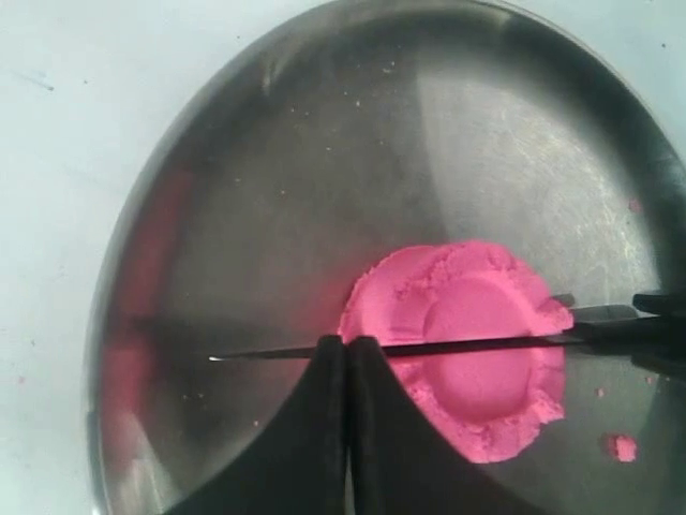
is the black knife at (x=450, y=346) nearer to camera compared to point (x=450, y=119)
(Y/N)
Y
is point (x=567, y=221) nearer to camera compared to point (x=309, y=347)
(Y/N)
N
is point (x=162, y=224) nearer to camera compared to point (x=617, y=232)
(Y/N)
Y
is point (x=503, y=101) nearer to camera compared to point (x=117, y=423)
(Y/N)
N
Could you tell me how far apart the black knife at (x=450, y=346) and point (x=309, y=347) really are? Answer in cm.
Estimated: 4.5 centimetres.
